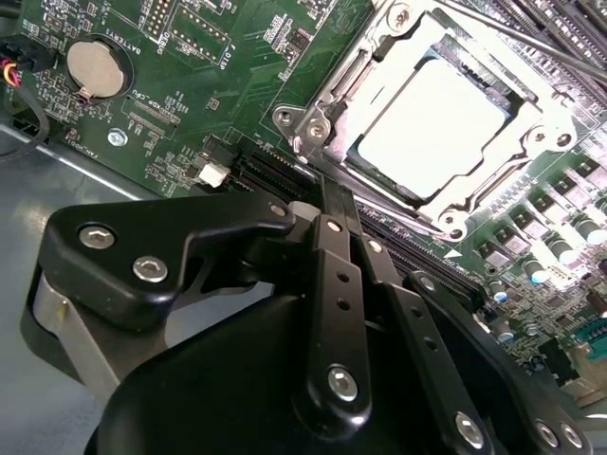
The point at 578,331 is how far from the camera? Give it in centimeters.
roughly 20.4 centimeters
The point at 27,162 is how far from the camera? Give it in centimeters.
roughly 15.0 centimeters
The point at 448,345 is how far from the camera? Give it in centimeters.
roughly 9.9 centimeters
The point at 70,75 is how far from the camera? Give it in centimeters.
roughly 13.6 centimeters
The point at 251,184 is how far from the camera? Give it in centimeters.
roughly 15.8 centimeters
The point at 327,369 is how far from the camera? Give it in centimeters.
roughly 6.4 centimeters
